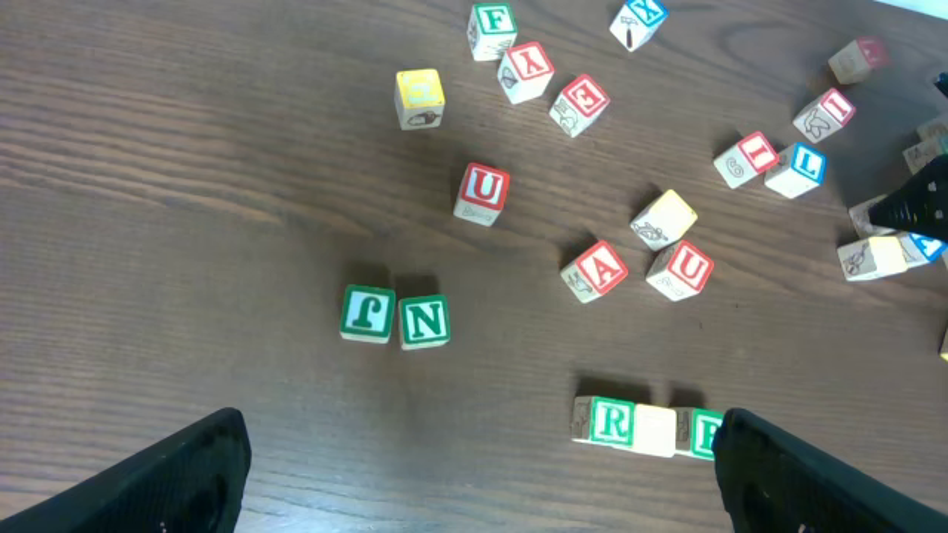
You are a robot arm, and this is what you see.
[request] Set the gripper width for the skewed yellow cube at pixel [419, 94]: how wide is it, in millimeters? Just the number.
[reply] 34
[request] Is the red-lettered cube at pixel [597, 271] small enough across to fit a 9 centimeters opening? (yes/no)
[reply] Yes.
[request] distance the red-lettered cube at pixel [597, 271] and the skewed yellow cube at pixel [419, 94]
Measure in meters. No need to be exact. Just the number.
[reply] 0.18
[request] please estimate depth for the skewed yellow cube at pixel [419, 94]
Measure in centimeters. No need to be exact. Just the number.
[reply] 34
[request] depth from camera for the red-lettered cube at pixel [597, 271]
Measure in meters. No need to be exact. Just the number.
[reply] 0.33
